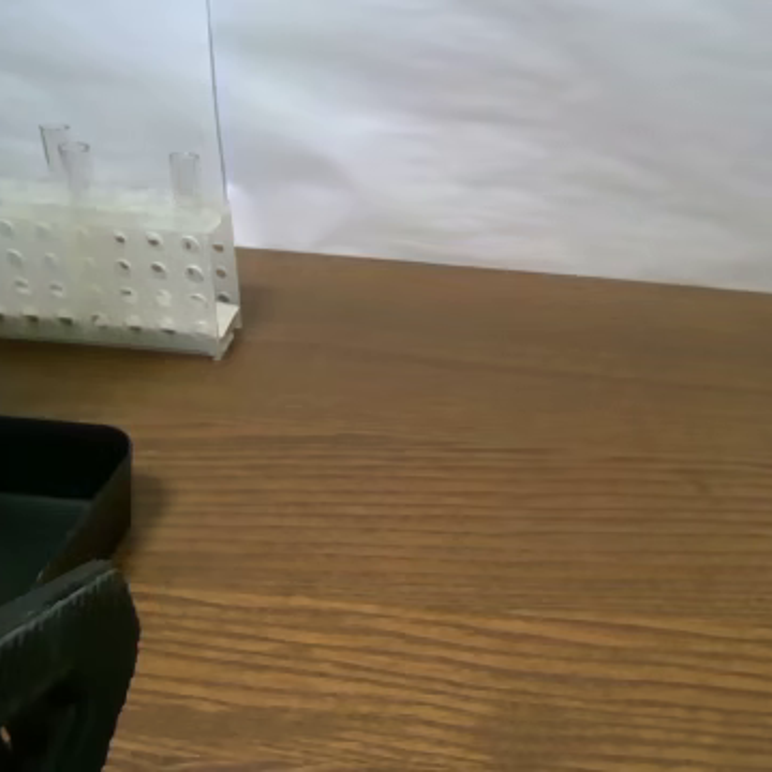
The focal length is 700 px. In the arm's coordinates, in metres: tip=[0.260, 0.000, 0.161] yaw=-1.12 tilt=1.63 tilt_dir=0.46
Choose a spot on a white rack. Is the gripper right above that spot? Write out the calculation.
White rack: pixel (78, 273)
Going straight down, the gripper lands: below the image
Error right in the image ≈ -0.260 m
Error up in the image ≈ 0.323 m
Image right, in the arm's axes = (cos(yaw), sin(yaw)) = (cos(-1.12), sin(-1.12)) = (0.436, -0.900)
Image up, in the arm's axes = (-sin(yaw), cos(yaw)) = (0.900, 0.436)
Move = error right × image right + error up × image up = -0.260 × (0.436, -0.900) + 0.323 × (0.900, 0.436) = (0.177, 0.375) m
Goal = tip + move = (0.260, 0.000) + (0.177, 0.375) = (0.437, 0.375) m
Length of the move = √(0.177² + 0.375²) = 0.415 m
Lined up (within 0.02 m)? 0.415 ≥ 0.02, so no
